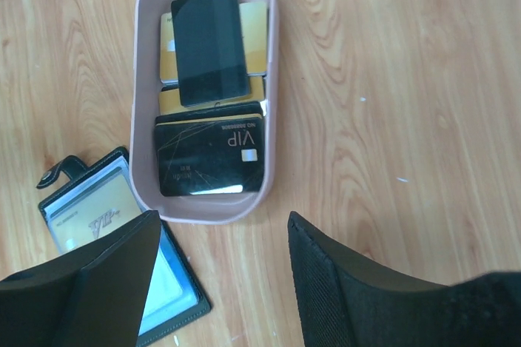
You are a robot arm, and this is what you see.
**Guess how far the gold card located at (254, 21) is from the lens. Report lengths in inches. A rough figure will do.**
9 inches

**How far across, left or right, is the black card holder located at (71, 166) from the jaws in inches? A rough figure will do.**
6 inches left

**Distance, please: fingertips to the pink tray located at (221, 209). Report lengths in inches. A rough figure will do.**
3 inches

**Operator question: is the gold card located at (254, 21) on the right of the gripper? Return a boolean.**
true

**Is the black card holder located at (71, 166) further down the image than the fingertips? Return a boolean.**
false

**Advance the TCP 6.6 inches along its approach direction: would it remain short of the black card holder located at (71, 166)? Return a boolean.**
false

